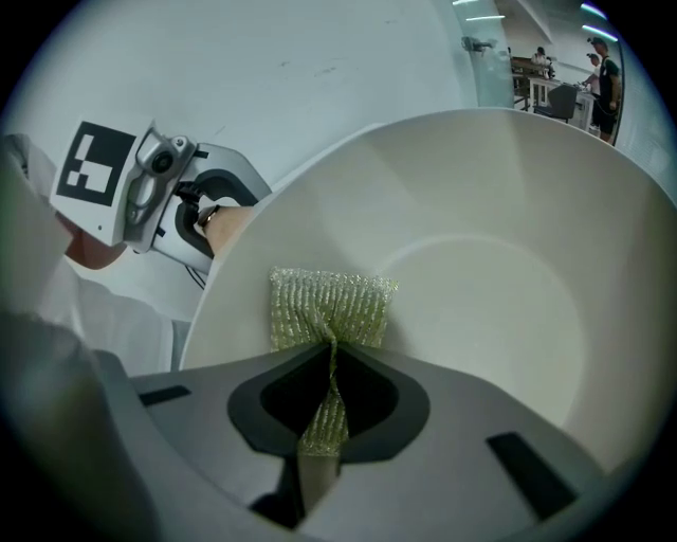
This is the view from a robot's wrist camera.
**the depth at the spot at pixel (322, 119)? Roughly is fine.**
426 millimeters.

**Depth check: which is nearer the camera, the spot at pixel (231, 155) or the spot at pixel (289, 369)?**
The spot at pixel (289, 369).

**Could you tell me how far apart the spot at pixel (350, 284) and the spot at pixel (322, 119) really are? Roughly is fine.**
600 millimeters.

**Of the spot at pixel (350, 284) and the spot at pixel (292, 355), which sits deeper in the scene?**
The spot at pixel (350, 284).

